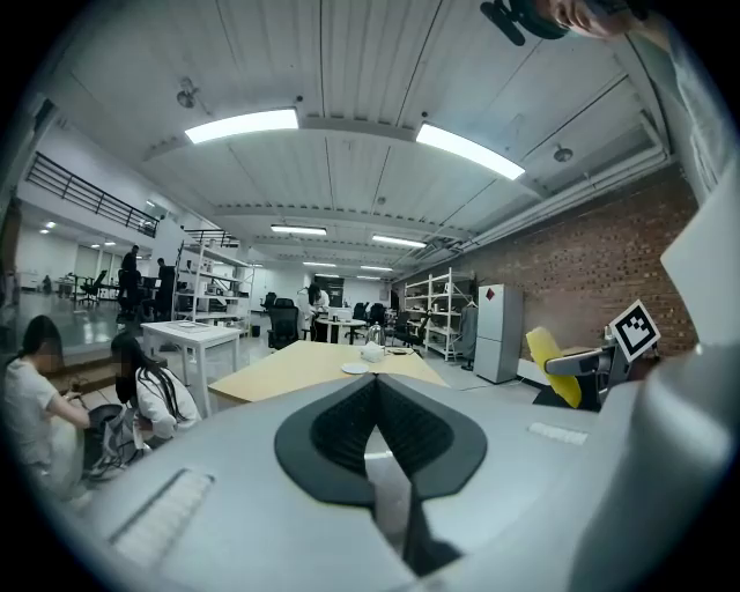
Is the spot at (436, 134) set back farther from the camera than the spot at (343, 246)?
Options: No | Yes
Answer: No
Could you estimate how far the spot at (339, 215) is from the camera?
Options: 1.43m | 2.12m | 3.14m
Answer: 3.14m
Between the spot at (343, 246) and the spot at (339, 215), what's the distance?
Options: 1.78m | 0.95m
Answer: 1.78m
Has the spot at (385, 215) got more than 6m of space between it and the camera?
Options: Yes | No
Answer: No
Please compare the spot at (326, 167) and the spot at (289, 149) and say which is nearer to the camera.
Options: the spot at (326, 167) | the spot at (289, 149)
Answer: the spot at (289, 149)
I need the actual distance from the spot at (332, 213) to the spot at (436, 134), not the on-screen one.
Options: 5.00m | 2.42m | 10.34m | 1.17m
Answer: 2.42m
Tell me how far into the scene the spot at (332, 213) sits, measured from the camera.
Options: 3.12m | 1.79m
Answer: 3.12m
